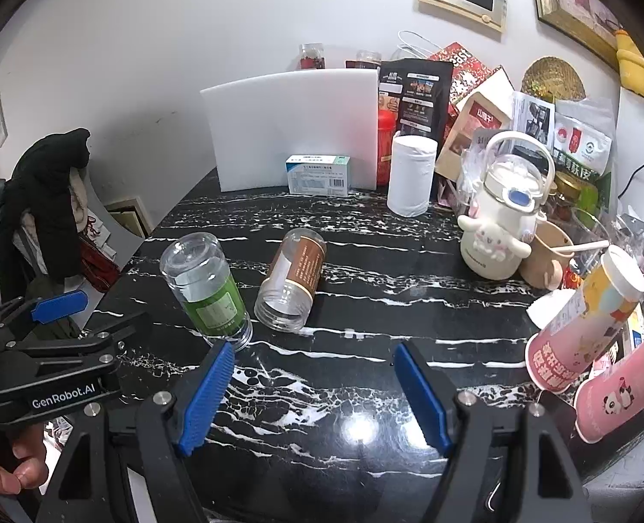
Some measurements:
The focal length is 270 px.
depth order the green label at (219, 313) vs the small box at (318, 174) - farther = the small box
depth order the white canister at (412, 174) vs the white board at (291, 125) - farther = the white board
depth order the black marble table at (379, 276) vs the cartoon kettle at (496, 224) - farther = the black marble table
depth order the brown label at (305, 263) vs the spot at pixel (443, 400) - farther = the brown label at (305, 263)
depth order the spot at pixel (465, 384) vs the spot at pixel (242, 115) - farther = the spot at pixel (242, 115)
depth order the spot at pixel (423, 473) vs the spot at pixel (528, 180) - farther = the spot at pixel (528, 180)
